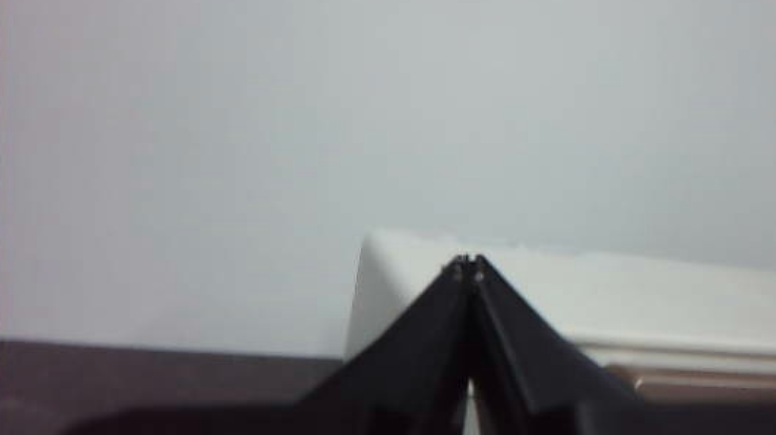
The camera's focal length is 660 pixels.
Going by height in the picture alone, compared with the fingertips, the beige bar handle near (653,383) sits lower.
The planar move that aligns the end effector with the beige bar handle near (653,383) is 7 cm right and 11 cm down.
